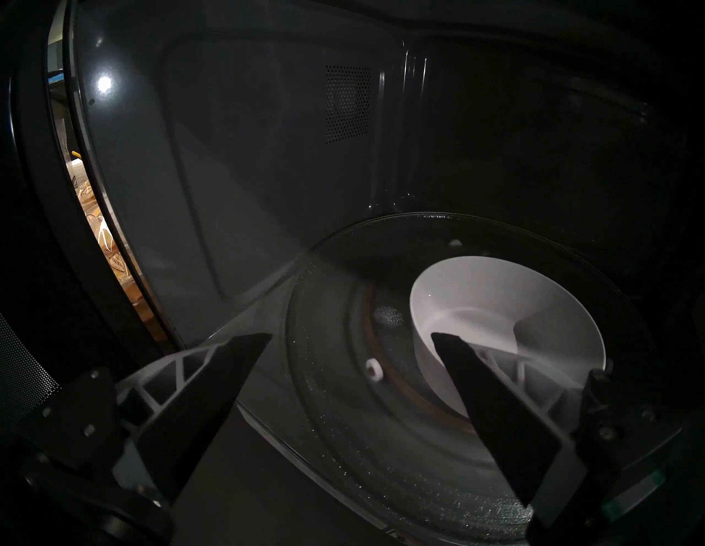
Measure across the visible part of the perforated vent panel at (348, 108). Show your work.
Actual span ≈ 6.4 cm
Endpoints: (348, 66), (348, 138)
Span in the image = 138 - 66 = 72 px
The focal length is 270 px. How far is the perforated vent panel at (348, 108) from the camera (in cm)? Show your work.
Depth = focal length * actual span / span in the image = 270 * 6.4 / 72 = 24.0 cm
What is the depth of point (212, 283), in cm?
18.9
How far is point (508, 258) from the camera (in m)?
0.280
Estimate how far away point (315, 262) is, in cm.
26.2
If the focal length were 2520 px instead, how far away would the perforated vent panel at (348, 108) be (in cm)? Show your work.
Depth = focal length * actual span / span in the image = 2520 * 6.4 / 72 = 224.0 cm
